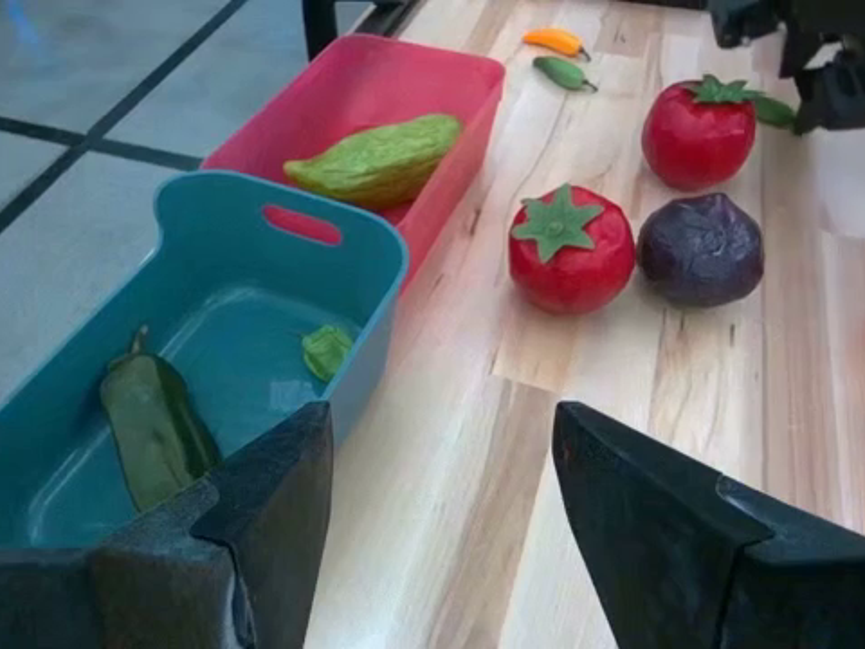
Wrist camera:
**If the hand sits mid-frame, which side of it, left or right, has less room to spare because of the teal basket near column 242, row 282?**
Left

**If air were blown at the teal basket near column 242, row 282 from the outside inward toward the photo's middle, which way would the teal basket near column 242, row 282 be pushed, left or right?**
Right

